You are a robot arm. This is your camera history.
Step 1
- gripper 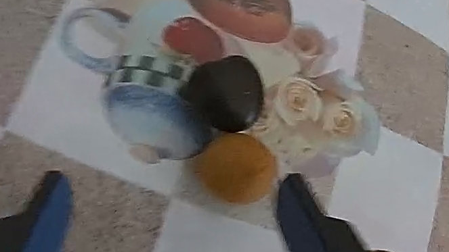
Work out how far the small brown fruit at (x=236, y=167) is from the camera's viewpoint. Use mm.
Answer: 136 millimetres
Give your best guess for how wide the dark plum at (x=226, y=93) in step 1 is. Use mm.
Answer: 28 millimetres
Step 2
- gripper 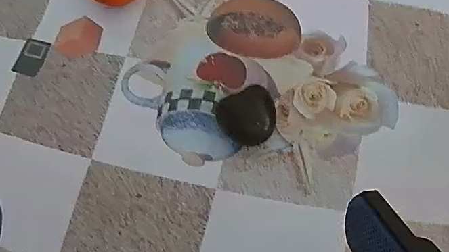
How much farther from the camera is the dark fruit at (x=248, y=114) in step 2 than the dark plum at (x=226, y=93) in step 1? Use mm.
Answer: 43 millimetres
